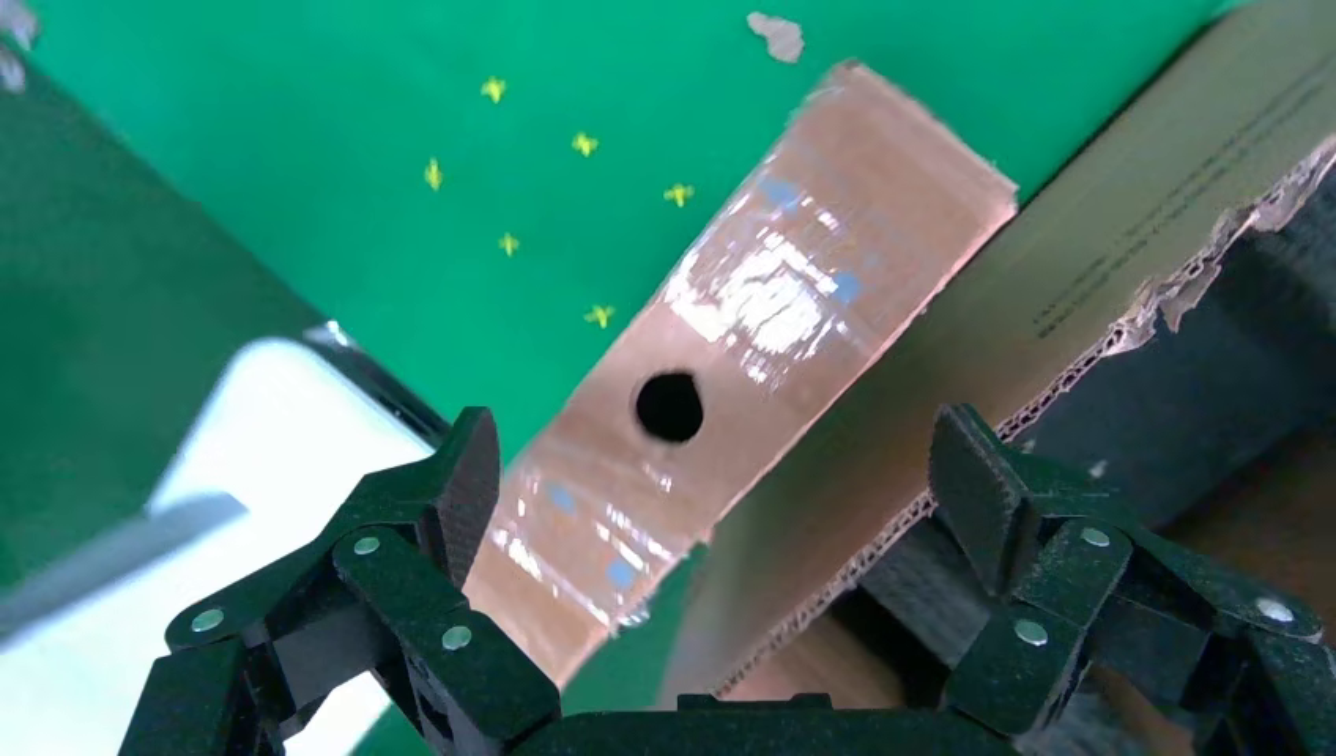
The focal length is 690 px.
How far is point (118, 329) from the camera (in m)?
1.03
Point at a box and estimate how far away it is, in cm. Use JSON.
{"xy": [870, 205], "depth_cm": 14.9}
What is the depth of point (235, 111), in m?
0.41
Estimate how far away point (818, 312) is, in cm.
15.6
